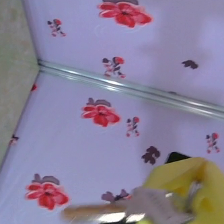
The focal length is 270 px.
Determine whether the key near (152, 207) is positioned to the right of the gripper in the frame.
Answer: Yep.
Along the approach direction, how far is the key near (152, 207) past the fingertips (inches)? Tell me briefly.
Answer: About 0.7 inches.
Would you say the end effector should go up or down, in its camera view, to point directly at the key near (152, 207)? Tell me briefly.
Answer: Looks like down.
